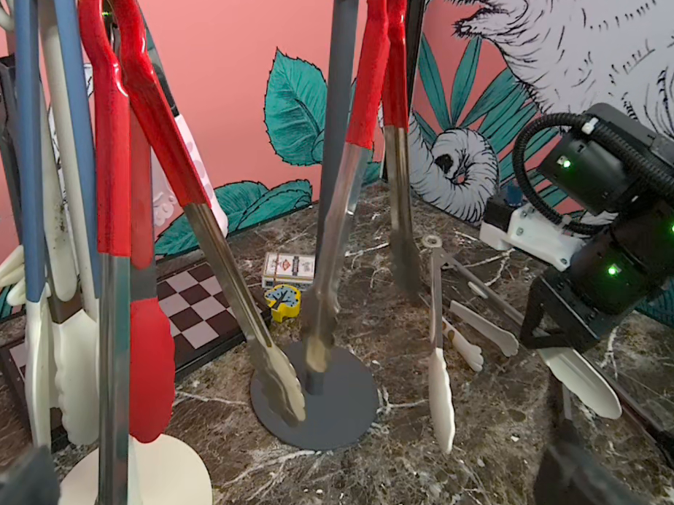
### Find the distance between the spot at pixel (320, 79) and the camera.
I'd estimate 86.0 centimeters.

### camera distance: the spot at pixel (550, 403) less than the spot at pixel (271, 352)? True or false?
false

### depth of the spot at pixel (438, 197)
103.7 centimeters.

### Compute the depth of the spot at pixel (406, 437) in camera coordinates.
About 53.3 centimeters from the camera.

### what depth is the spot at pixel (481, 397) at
58.6 centimeters or so.

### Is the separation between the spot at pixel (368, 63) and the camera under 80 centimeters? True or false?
true

